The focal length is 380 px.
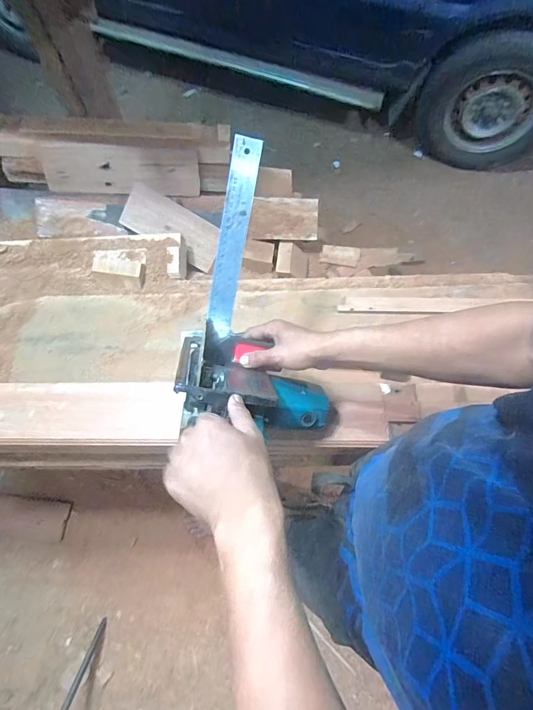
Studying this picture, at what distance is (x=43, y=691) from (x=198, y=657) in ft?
1.41

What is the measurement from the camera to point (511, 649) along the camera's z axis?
17.2 centimetres

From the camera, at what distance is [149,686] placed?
1081 mm

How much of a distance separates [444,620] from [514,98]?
2.21m

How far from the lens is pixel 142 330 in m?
0.83

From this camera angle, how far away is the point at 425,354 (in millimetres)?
440

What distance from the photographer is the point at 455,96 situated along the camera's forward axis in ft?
5.59

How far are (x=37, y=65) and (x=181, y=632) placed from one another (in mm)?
1563

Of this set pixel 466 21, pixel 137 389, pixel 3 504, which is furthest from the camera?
pixel 466 21

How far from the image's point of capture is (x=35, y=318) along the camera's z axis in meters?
0.84

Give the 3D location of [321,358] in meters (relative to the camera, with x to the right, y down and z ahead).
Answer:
(0.072, 0.005, 0.497)

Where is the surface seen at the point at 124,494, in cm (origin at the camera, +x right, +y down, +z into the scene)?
(-50.6, 49.8, 134.2)

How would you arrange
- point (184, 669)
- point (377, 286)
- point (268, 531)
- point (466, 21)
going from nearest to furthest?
point (268, 531) < point (377, 286) < point (184, 669) < point (466, 21)

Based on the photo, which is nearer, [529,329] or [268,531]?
[268,531]

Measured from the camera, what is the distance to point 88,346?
826mm

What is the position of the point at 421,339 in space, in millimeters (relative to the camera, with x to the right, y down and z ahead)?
(181, -18, 441)

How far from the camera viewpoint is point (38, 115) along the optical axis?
1.00 meters

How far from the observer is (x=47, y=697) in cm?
104.1

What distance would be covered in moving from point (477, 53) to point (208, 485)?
2037 millimetres

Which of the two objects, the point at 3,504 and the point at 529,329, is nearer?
the point at 529,329

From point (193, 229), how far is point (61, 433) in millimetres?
567

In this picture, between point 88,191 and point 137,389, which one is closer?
point 137,389

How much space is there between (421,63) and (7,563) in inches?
97.87
